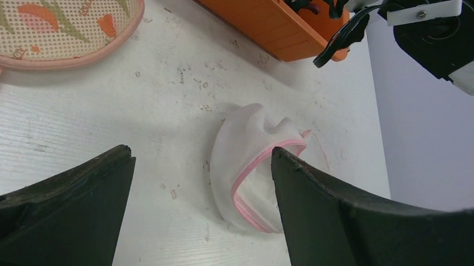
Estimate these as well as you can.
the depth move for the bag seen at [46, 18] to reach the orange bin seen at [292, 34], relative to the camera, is farther
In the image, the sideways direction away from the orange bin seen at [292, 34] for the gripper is left.
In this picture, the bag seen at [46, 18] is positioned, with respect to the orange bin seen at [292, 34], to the left.
